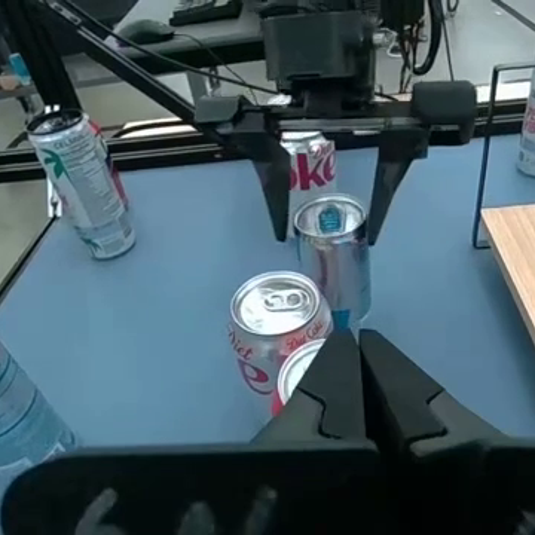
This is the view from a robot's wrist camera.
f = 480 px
Input: Relative to the hand, does the silver-topped can at (278, 305) fall on the left or right? Use a full sentence.
Output: To reach the silver-topped can at (278, 305), the hand has to go left.
Input: How far must the fingertips go to be at the silver can at (330, 216), in metres? Use a full sentence.
Output: The silver can at (330, 216) is located 0.230 metres from the end effector's fingertips.
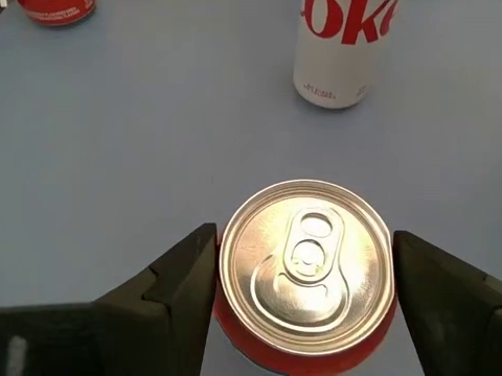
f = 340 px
Input: Relative to the hand, does the Coke can at (343, 25) fall on the left or right? Use a full sentence.
Output: To reach the Coke can at (343, 25), the hand has to go right.
